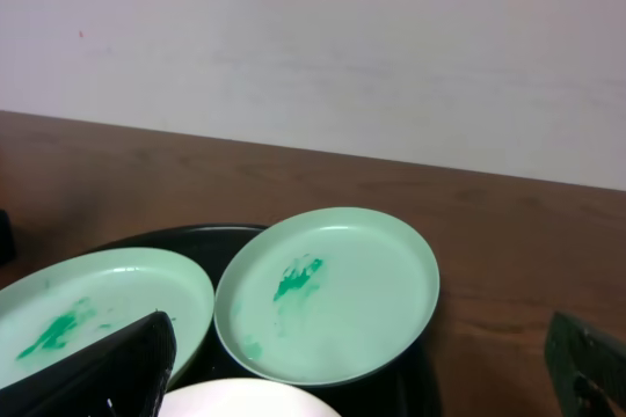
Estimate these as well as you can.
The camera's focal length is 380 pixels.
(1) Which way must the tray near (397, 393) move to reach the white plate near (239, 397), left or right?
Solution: Left.
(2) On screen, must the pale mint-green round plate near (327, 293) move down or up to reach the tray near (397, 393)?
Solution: Down.
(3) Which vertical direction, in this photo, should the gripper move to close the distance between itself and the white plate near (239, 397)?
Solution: Down.
